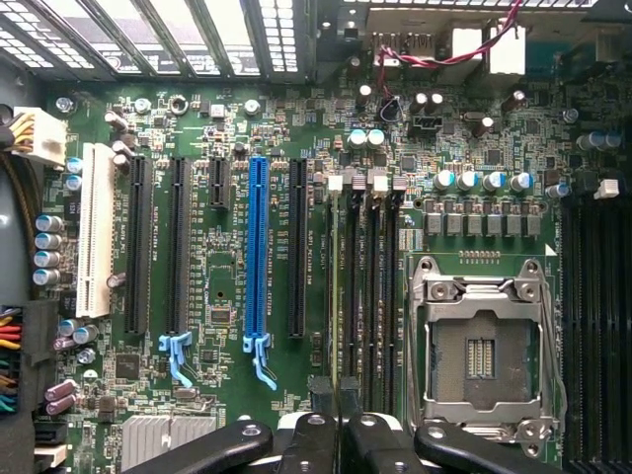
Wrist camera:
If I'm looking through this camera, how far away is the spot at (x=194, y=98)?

0.208 metres

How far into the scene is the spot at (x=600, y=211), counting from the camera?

0.203 metres

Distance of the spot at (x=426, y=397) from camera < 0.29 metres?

Yes

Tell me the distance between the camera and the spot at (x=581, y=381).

0.202 metres

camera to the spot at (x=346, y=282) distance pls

0.203 metres

